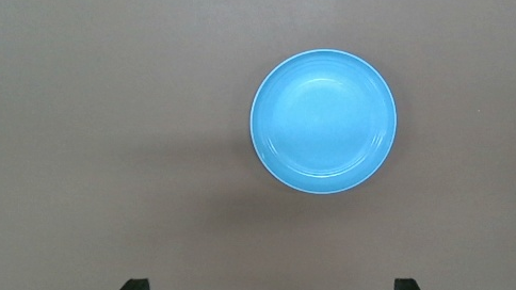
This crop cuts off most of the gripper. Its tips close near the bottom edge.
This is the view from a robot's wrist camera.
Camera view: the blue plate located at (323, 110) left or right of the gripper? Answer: right
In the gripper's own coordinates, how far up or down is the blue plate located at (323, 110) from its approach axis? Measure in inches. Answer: up 2.2 inches
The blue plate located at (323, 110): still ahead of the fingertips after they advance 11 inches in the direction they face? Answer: yes
